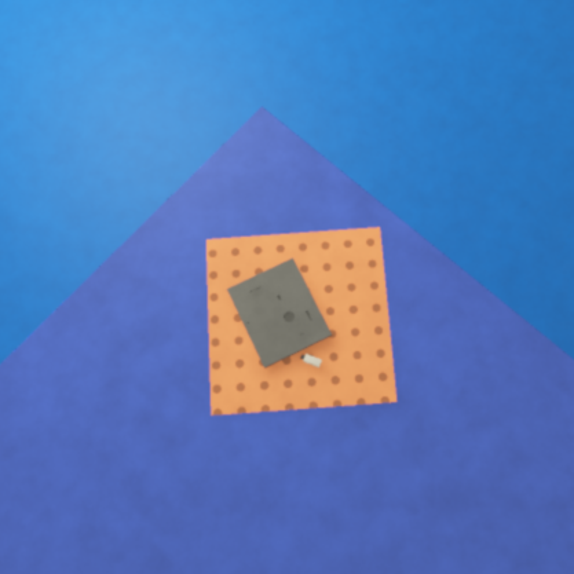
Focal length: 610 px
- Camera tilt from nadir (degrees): 16 deg
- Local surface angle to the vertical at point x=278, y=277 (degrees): 90 deg
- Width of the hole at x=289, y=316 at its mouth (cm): 1.9 cm
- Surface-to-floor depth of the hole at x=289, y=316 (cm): 0.7 cm
